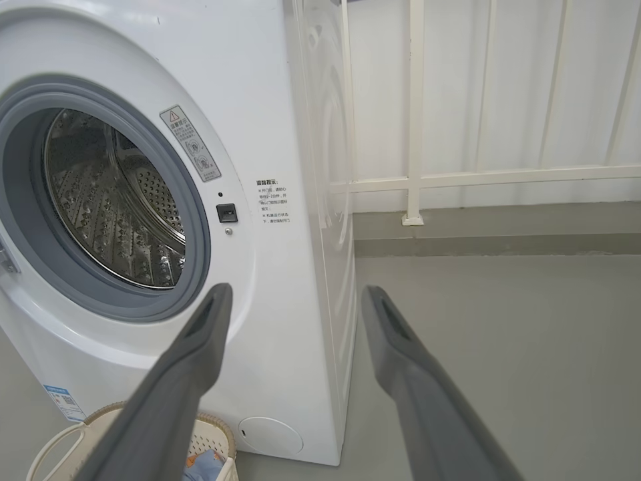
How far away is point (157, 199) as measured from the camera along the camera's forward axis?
2.342 feet

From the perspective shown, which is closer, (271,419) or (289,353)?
(289,353)

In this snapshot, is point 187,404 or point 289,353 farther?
point 289,353

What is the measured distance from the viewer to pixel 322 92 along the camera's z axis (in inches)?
15.22

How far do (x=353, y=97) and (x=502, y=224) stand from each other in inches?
25.58

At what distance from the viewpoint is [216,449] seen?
1.619 ft

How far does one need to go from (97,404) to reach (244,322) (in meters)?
0.41

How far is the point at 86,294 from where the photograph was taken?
45.6cm

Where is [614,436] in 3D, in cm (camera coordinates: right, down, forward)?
(47.0, 31.3, 54.8)

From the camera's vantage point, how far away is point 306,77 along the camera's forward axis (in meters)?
0.30

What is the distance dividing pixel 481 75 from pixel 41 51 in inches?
44.49

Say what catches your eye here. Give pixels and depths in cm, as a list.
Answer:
- white railing [460,181]: 112.6 cm

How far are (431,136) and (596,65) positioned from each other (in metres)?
0.46

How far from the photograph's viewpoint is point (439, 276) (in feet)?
3.40

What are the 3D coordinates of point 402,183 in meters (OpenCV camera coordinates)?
(0.270, -0.190, 1.126)

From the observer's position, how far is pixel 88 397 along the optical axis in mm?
558

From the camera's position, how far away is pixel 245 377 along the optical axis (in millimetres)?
446

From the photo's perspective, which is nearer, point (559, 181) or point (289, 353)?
point (289, 353)
